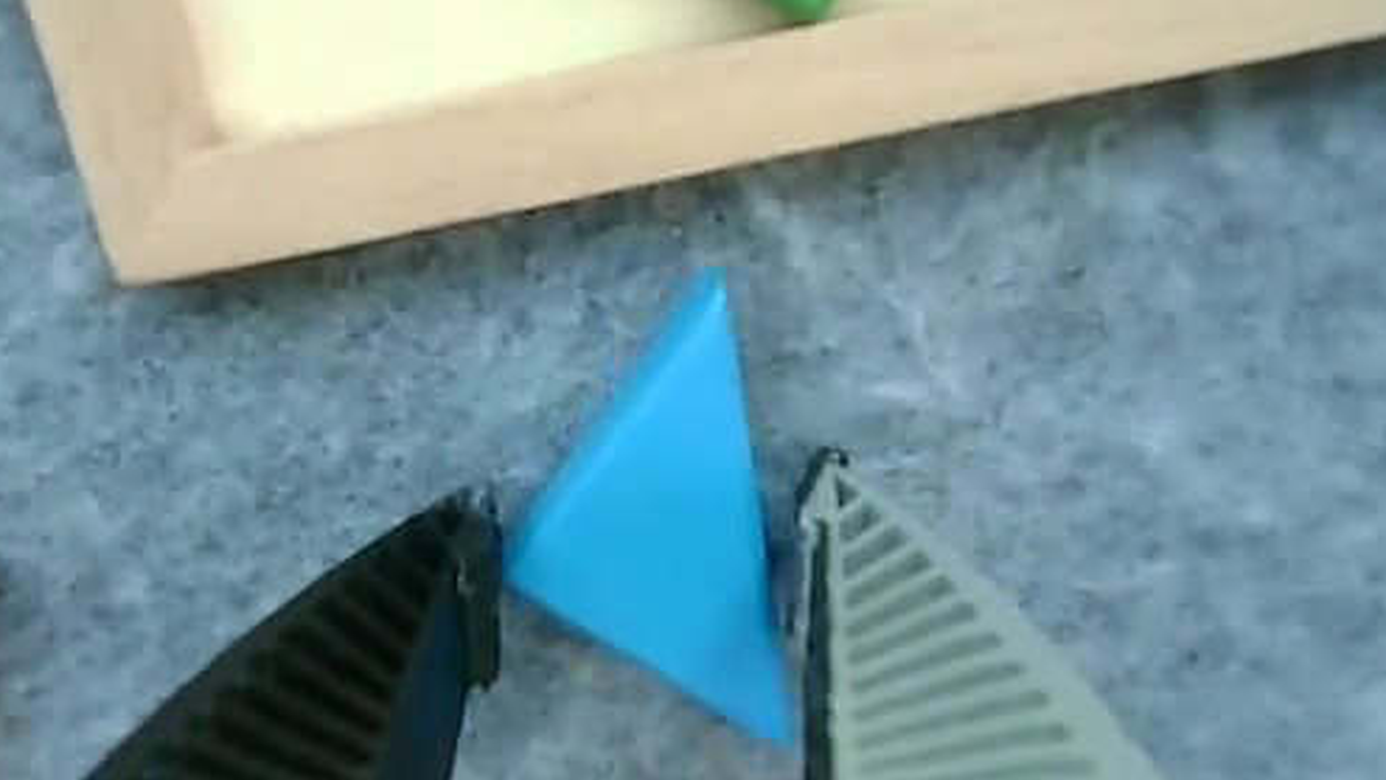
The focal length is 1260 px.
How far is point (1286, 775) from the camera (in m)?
0.130
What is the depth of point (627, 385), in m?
0.116
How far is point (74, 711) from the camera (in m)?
0.130
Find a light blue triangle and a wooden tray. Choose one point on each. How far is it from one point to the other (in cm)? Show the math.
Light blue triangle: at (641, 542), depth ~ 11.5 cm
Wooden tray: at (340, 18), depth ~ 11.0 cm
Difference in the image plane ~ 5.3 cm
Depth difference = 11.5 - 11.0 = 0.5 cm
Straight-line distance = sqrt(difference in the image plane**2 + depth difference**2) = sqrt(5.3**2 + 0.5**2) = 5.3 cm
